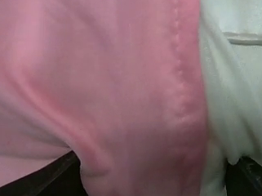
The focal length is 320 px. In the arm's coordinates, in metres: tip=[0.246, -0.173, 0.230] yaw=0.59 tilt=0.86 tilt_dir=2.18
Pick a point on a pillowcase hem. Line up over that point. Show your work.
Pillowcase hem: at (183, 123)
Where the gripper would land: (157, 154)
Error right in the picture ≈ 0.012 m
Error up in the picture ≈ 0.016 m
Picture right, in the arm's axes = (cos(yaw), sin(yaw)) = (cos(0.59), sin(0.59)) = (0.831, 0.556)
Picture up, in the arm's axes = (-sin(yaw), cos(yaw)) = (-0.556, 0.831)
Move = error right · picture right + error up · picture up = 0.012 · (0.831, 0.556) + 0.016 · (-0.556, 0.831) = (0.001, 0.020) m
New position = tip + move = (0.246, -0.173) + (0.001, 0.020) = (0.247, -0.153) m
Distance to move = √(0.001² + 0.020²) = 0.02002 m
Lined up before moving (within 0.02 m)? 0.02002 ≥ 0.02, so no
